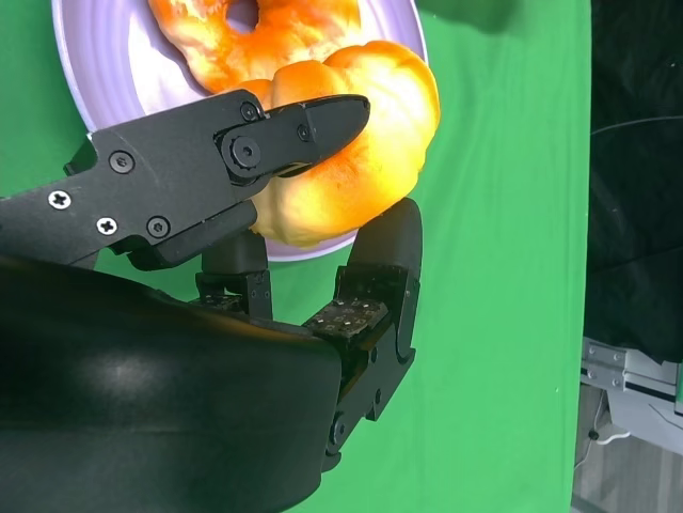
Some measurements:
<question>If I'm looking through this camera, how far away is the point at 437,260?
[a] 299mm [b] 549mm</question>
<answer>a</answer>
<question>600mm — is the point at 459,150 closer than that to the camera?
[a] Yes [b] No</question>
<answer>a</answer>
<question>Which of the point at 645,324 and the point at 169,188 is at the front, depth-wise?
[a] the point at 169,188 [b] the point at 645,324</question>
<answer>a</answer>
<question>What's the range from the camera to the point at 558,249?
[a] 579mm [b] 391mm</question>
<answer>b</answer>
